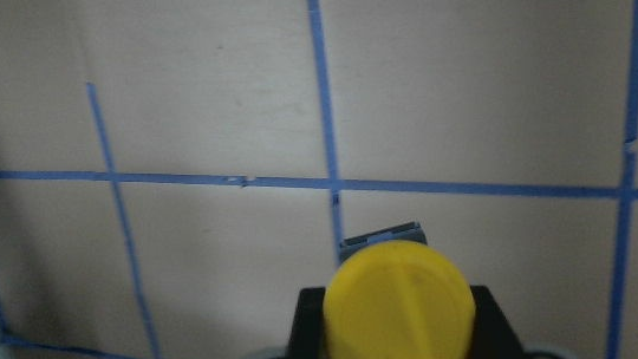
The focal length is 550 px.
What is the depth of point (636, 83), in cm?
39.7
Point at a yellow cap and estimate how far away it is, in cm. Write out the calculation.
Location: (399, 302)
Edges: (325, 323), (473, 323)
Size in pixels = 473 - 325 = 148 px
Physical size ≈ 3.7 cm
Depth = focal length * physical size / size in pixels = 550 * 3.7 / 148 = 13.8 cm
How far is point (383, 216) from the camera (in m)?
0.499
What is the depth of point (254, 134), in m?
0.508
